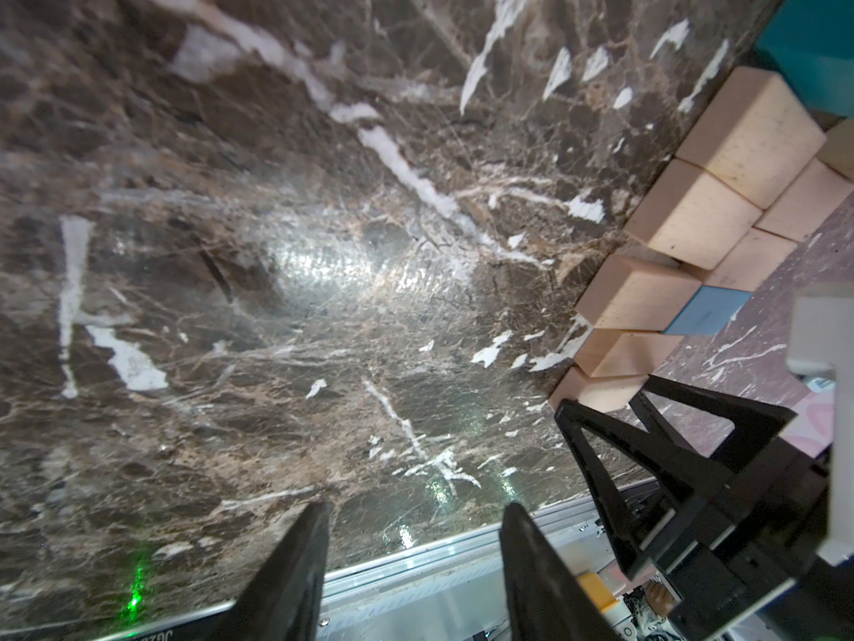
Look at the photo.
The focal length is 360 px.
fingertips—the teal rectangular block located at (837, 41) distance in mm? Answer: From the fingertips, the distance to the teal rectangular block located at (837, 41) comes to 175 millimeters.
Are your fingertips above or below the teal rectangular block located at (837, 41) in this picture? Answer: In the picture, the fingertips are below the teal rectangular block located at (837, 41).
